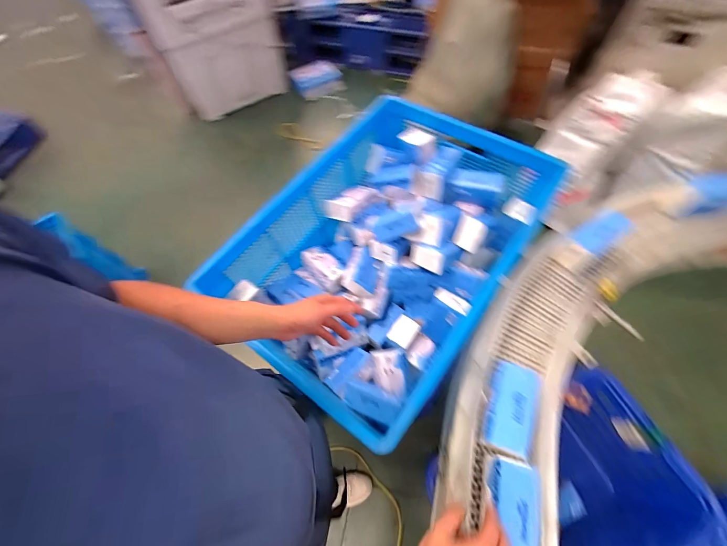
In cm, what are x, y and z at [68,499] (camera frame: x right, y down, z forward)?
(-16.1, 12.4, 16.7)

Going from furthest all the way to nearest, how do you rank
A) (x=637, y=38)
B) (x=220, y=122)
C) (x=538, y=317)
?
(x=220, y=122), (x=637, y=38), (x=538, y=317)

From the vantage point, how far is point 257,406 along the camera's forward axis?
0.376 metres

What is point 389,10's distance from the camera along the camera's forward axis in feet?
7.043

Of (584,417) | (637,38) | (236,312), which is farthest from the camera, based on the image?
(637,38)

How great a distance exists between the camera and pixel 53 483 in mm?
163

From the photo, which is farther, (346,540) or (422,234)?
(346,540)

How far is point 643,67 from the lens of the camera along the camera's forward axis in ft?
4.362

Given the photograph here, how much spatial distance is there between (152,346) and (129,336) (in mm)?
24

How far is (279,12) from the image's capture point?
2.192m

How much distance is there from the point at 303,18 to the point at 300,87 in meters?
0.430

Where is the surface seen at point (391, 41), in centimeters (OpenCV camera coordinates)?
(19.8, -163.3, 215.5)

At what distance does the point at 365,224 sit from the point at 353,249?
0.326ft

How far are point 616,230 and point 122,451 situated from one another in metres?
0.846

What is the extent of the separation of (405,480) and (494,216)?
1000 mm

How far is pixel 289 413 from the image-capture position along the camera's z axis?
0.435 metres

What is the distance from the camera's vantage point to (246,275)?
0.807m

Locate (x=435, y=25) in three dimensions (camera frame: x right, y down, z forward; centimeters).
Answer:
(49.6, -171.5, 211.9)

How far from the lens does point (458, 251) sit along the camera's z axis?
860 mm

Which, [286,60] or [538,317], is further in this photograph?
[286,60]

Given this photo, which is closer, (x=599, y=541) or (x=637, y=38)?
(x=599, y=541)

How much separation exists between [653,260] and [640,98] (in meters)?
0.882

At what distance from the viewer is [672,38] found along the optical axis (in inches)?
48.09
